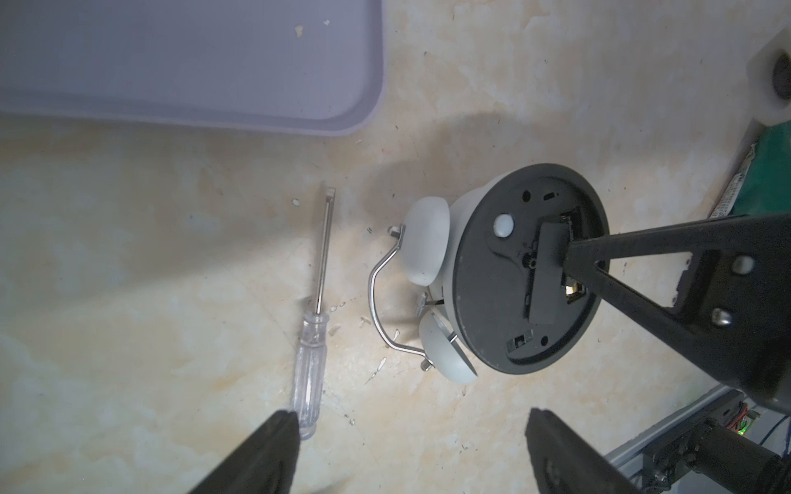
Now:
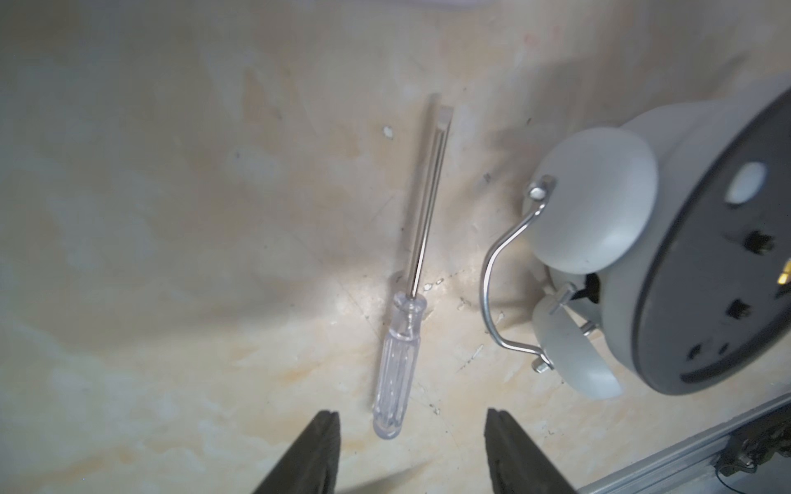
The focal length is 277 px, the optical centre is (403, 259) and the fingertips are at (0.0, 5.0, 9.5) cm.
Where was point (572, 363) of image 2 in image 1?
[441, 357]
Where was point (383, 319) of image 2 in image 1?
[298, 334]
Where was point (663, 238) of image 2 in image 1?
[455, 254]
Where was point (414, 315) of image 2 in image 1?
[319, 326]
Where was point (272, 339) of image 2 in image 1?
[206, 350]
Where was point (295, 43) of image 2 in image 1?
[234, 154]
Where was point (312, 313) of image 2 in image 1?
[240, 329]
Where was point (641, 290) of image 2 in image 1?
[452, 288]
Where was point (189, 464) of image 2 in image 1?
[118, 473]
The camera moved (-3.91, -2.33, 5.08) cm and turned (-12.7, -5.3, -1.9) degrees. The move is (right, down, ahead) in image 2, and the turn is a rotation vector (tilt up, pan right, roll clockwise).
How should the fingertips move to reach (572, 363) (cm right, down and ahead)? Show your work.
In image 1: (441, 357)
Lens distortion: small
Without the rotation = (441, 357) rotated by (12.7, 5.3, 1.9) degrees = (463, 294)
Shift in x = 463 - 572 = -109 px
Pixels from centre = 463 - 403 = 60 px
Depth = (focal length · move right - pixels from centre · move ahead) / shift = (277 · (-3.91) - 60 · 5.08) / (-109) = (-1083.07 - 304.8) / (-109) = -1387.87 / (-109) = 12.7 cm
Right of the camera ≈ 7.8 cm
Down from the camera ≈ 4.5 cm
Offset = (right, down, depth) - fingertips = (7.8, 4.5, 12.7) - (0.0, 5.0, 9.5) = (7.8, -0.5, 3.2) cm
Between the fingers? no
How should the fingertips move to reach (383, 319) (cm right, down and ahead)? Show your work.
In image 1: (298, 334)
Lens distortion: small
Without the rotation = (298, 334) rotated by (12.7, 5.3, 1.9) degrees = (328, 267)
Shift in x = 328 - 383 = -55 px
Pixels from centre = 328 - 403 = -75 px
Depth = (focal length · move right - pixels from centre · move ahead) / shift = (277 · (-3.91) - (-75) · 5.08) / (-55) = (-1083.07 - (-381)) / (-55) = -702.07 / (-55) = 12.8 cm
Right of the camera ≈ -0.9 cm
Down from the camera ≈ 2.6 cm
Offset = (right, down, depth) - fingertips = (-0.9, 2.6, 12.8) - (0.0, 5.0, 9.5) = (-0.9, -2.4, 3.3) cm
Between the fingers? no
